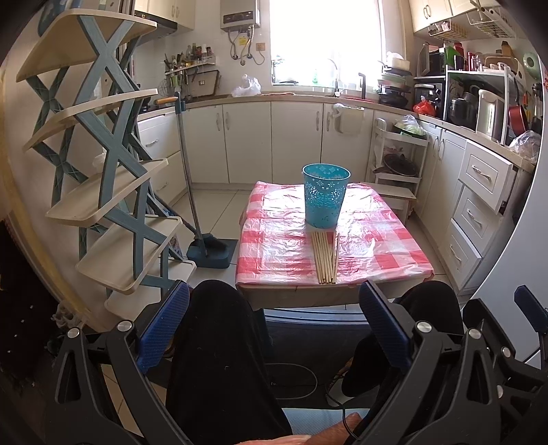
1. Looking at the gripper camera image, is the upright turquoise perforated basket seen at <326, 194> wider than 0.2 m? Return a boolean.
false
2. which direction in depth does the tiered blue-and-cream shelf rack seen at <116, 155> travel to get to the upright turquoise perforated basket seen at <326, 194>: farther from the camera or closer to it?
farther
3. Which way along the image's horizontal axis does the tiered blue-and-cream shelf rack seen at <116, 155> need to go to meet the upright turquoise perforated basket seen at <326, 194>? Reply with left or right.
right
